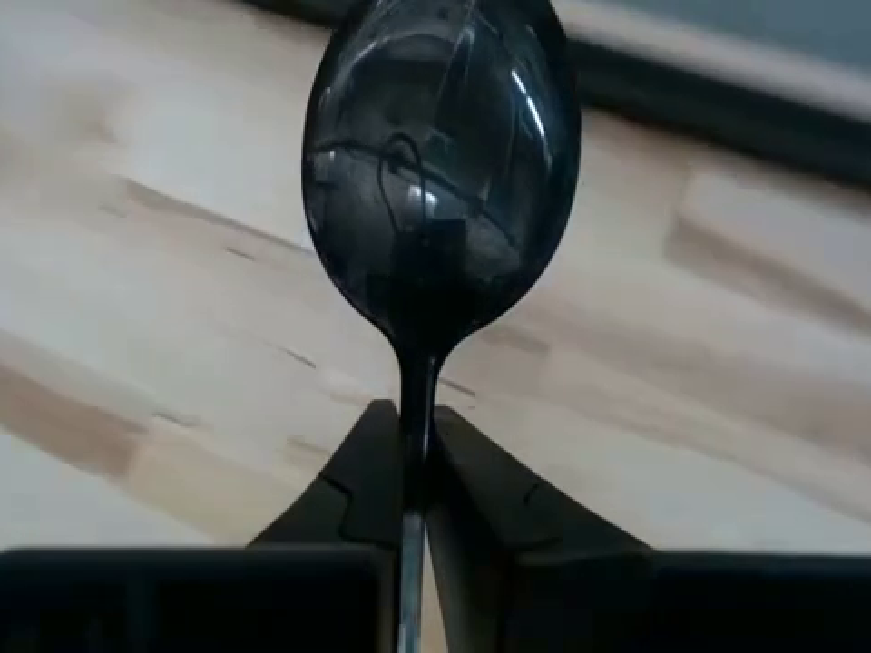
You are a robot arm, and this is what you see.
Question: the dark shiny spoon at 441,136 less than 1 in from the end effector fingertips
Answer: no

